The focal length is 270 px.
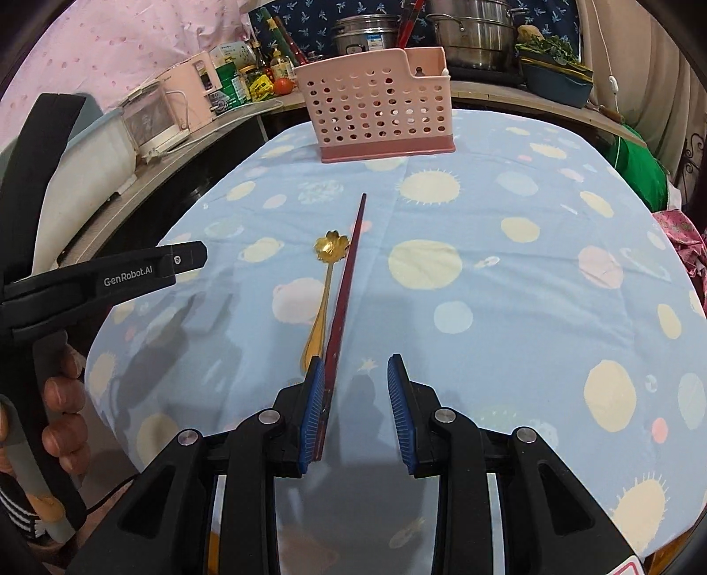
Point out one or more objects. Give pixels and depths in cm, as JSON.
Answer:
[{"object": "dark red chopstick", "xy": [347, 274], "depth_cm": 20.1}, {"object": "pink perforated plastic utensil caddy", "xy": [379, 104], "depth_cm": 27.5}]

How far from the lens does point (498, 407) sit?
0.398 ft

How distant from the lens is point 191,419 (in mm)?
147

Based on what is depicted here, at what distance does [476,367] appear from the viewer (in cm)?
13.9

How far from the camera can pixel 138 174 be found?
455 mm

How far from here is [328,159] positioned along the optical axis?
34.6 cm

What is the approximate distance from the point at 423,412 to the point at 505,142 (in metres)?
0.407

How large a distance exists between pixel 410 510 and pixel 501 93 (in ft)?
2.551

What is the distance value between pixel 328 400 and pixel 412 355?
5.4 centimetres

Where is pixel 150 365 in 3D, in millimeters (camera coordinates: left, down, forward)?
(178, 59, 183)

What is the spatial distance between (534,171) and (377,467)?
33.9cm

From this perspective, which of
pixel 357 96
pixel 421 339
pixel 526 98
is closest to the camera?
pixel 421 339

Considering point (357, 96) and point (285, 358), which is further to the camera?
point (357, 96)

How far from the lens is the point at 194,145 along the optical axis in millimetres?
424

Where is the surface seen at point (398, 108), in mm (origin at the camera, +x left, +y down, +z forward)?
(-52, -228, 271)

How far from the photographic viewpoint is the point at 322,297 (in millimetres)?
193

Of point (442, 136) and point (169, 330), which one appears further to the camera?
point (442, 136)

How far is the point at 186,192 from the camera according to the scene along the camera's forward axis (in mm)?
583
